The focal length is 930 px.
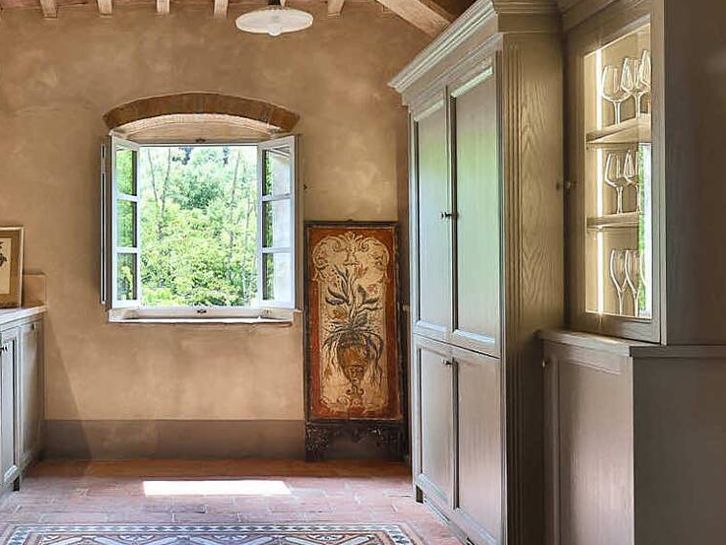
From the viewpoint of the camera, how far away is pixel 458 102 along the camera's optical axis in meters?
4.08

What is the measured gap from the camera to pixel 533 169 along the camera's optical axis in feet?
11.6

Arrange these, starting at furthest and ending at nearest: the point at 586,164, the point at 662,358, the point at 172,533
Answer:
the point at 172,533, the point at 586,164, the point at 662,358

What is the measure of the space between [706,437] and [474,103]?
61.5 inches

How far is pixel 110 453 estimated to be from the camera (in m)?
5.76

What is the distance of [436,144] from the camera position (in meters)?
4.37

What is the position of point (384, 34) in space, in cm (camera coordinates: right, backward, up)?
(10, -610, 150)

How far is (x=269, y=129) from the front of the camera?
5924 mm

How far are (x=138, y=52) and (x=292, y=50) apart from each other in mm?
971

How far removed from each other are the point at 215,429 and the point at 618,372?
11.2 feet

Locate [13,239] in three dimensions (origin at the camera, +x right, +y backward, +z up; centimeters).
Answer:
(-218, -555, 21)

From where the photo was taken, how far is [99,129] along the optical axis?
226 inches

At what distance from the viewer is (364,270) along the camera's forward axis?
6002 millimetres

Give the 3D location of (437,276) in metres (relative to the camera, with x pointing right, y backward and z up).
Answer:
(0.31, -4.41, -0.02)

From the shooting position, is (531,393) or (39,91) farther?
(39,91)

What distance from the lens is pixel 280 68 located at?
5.95 m

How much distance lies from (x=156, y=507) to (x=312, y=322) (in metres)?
1.79

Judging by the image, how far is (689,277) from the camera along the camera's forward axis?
2.92m

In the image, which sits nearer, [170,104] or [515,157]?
[515,157]

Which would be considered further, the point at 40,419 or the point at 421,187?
the point at 40,419

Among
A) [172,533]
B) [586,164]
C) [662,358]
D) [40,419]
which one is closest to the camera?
[662,358]

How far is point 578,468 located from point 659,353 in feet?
1.91

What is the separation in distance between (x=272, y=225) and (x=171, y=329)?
936 mm
